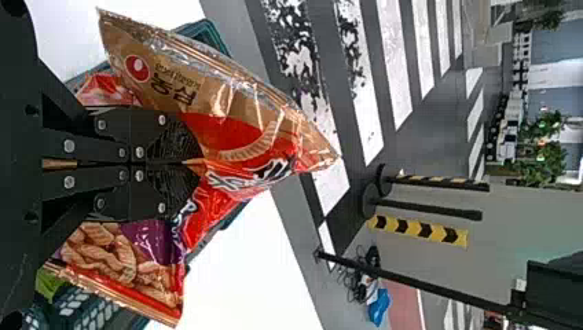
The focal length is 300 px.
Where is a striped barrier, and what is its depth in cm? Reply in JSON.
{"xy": [428, 231], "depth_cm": 241.0}
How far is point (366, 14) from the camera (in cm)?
246.4
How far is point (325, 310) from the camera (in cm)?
226.8
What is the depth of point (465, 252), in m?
2.286
